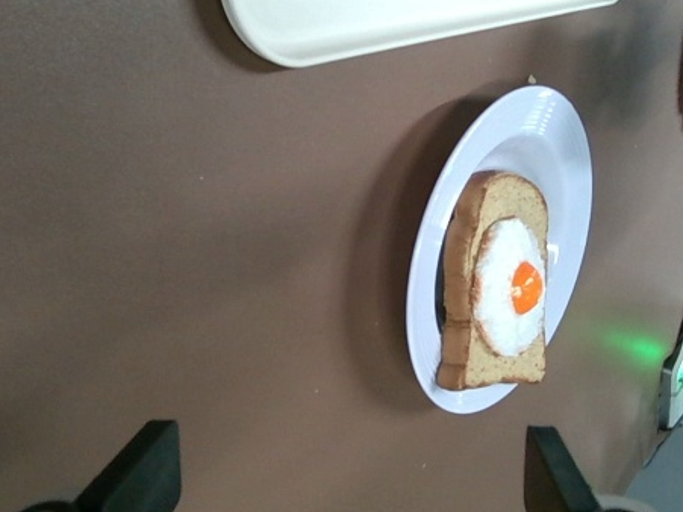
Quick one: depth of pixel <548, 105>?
Somewhere near 36.2 cm.
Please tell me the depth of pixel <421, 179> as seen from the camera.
It's 34.9 cm away.
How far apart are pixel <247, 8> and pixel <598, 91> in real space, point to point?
I'd say 36.1 cm.
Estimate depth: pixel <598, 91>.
I'd say 48.4 cm.
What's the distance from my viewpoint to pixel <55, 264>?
About 21.8 cm.
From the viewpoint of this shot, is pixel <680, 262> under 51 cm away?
nope
